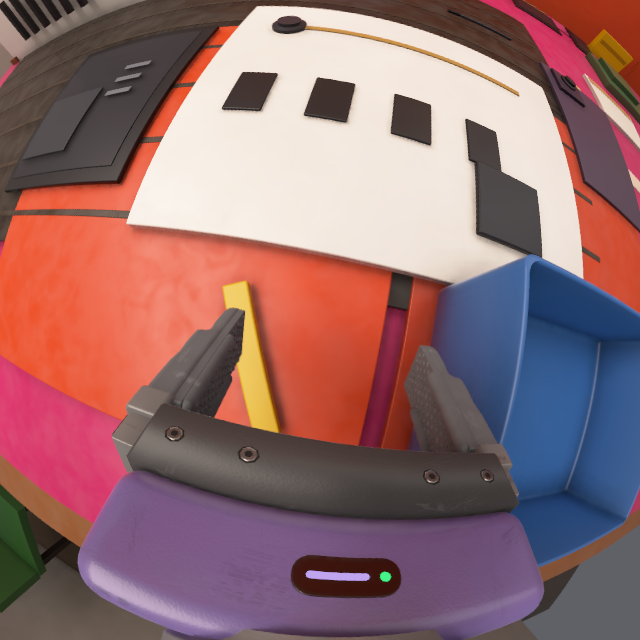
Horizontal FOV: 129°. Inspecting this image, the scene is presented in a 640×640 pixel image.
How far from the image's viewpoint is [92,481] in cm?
22.2

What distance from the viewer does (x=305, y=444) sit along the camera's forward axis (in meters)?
0.062

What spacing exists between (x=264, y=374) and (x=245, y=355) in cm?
2.1

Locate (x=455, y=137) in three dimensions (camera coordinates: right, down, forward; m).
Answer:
(0.151, -0.203, 0.245)

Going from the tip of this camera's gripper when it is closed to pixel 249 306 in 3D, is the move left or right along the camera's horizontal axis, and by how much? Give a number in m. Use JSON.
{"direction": "left", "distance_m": 0.061}

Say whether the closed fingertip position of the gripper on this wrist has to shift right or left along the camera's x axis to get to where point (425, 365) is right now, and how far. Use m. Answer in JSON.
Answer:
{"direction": "right", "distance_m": 0.047}

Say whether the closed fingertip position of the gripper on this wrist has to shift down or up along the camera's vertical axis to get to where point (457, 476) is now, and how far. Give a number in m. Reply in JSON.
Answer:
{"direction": "down", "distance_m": 0.023}

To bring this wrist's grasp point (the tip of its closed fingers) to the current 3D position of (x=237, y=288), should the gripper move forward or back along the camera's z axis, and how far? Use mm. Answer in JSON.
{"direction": "forward", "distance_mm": 68}

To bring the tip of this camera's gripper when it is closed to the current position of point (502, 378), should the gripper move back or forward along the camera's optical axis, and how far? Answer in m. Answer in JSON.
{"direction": "back", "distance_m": 0.023}

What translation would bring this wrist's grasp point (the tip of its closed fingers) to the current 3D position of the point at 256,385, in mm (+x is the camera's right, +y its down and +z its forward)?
(-55, 35, 64)

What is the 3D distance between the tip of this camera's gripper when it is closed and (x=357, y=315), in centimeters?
9.2

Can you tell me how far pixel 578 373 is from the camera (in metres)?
0.244

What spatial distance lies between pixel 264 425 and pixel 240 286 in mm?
114

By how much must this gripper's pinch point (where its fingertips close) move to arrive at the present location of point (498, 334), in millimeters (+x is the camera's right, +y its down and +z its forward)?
(98, -8, -11)

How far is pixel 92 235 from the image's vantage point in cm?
23.0

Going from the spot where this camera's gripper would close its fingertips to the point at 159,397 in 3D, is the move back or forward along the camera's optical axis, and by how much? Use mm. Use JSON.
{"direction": "back", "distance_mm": 79}

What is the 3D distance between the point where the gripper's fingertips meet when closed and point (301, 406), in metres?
0.099

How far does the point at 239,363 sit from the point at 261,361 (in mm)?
18

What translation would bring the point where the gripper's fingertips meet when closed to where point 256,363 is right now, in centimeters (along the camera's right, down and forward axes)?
(-5.5, 1.8, 6.5)

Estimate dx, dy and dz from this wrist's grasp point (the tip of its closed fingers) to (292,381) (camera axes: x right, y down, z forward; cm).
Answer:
(-2.8, 3.5, 7.9)
